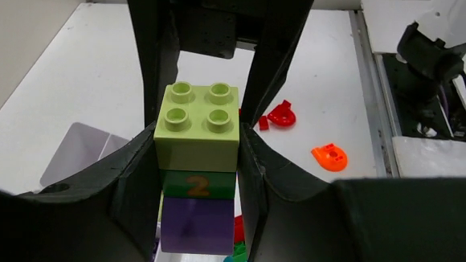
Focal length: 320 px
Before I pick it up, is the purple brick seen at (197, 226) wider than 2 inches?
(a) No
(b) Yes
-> a
